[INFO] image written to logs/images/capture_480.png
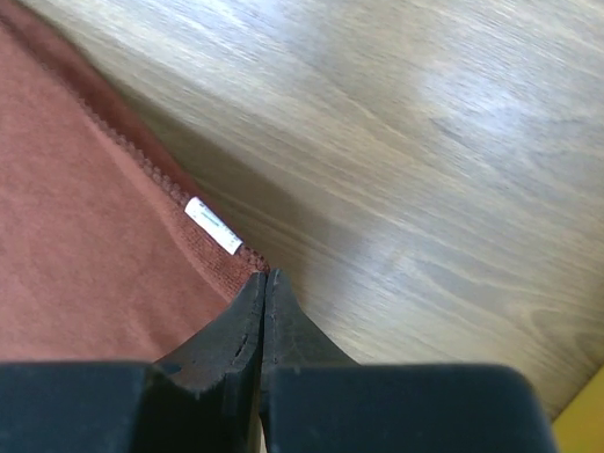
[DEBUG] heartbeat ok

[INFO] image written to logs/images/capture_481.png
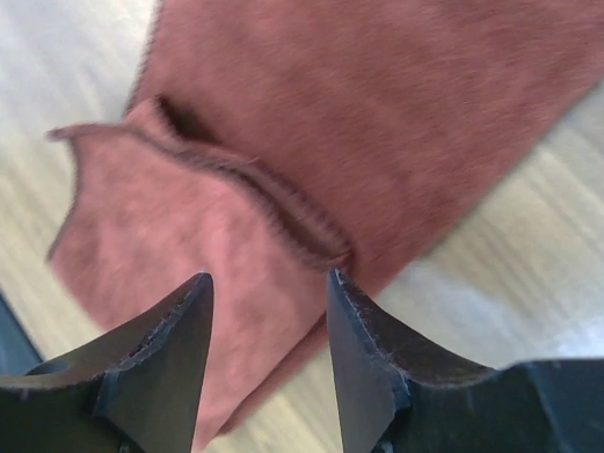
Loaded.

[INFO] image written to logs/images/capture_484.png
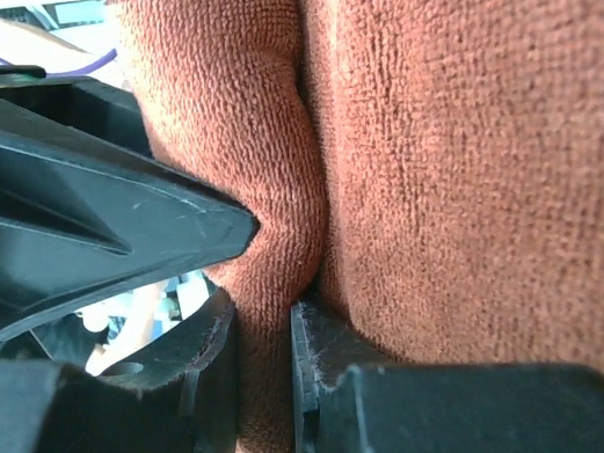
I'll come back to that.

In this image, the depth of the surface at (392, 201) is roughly 8.2 cm.
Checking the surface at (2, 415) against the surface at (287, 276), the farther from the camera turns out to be the surface at (287, 276).
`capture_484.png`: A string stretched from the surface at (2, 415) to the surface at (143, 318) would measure 103.5 cm.
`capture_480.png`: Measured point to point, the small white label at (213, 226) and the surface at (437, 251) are 10.1 cm apart.
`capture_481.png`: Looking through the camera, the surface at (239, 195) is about 18.1 cm away.
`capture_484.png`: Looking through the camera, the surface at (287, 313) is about 11.8 cm away.
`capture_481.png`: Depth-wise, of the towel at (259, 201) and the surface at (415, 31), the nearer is the surface at (415, 31).
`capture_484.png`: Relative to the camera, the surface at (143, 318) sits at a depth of 99.6 cm.
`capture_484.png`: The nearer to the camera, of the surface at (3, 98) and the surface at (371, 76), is the surface at (371, 76).
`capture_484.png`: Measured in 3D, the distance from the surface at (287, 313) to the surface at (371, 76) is 6.4 cm.
